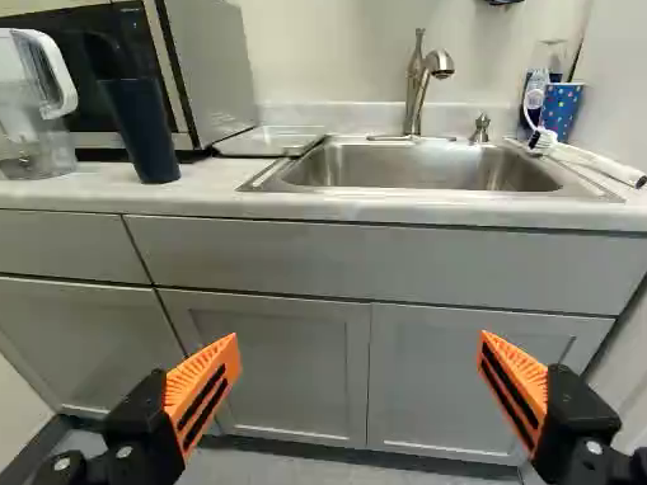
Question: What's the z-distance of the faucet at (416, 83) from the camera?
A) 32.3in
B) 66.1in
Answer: A)

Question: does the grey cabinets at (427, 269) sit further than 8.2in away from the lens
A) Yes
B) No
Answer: A)

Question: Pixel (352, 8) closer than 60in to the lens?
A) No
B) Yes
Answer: B)

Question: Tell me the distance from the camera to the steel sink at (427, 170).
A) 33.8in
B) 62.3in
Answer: A)

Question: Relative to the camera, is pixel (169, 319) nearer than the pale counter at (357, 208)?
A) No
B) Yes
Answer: A)

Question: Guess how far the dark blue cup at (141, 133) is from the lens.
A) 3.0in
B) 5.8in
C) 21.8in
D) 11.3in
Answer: C)

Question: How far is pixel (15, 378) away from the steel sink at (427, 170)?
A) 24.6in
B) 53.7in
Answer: B)

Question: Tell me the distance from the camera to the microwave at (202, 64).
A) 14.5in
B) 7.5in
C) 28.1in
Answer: C)

